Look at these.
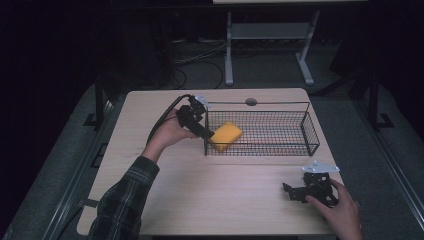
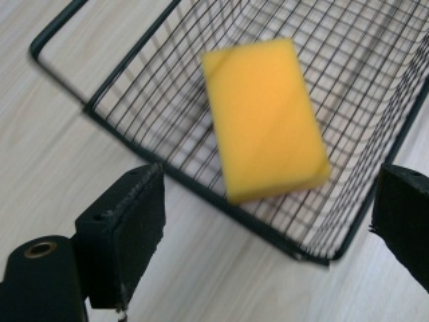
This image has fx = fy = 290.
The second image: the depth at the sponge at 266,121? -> Approx. 19.1 cm.
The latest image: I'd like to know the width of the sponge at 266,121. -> Approx. 6.7 cm.
